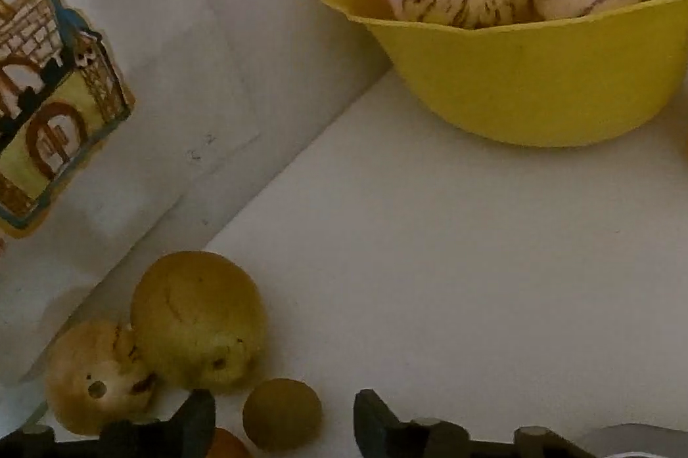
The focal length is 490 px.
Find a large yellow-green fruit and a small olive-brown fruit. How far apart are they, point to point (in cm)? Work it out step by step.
Large yellow-green fruit: pixel (198, 319), depth ~ 17.5 cm
Small olive-brown fruit: pixel (281, 415), depth ~ 16.7 cm
Offset in the image plane ~ 4.5 cm
Depth offset = 17.5 - 16.7 = 0.8 cm
Distance = sqrt(offset in the image plane**2 + depth offset**2) = sqrt(4.5**2 + 0.8**2) = 4.6 cm
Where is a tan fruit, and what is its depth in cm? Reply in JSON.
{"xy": [96, 384], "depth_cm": 18.7}
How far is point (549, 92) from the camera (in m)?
0.17
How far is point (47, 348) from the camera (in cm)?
21.1
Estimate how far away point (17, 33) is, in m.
0.15
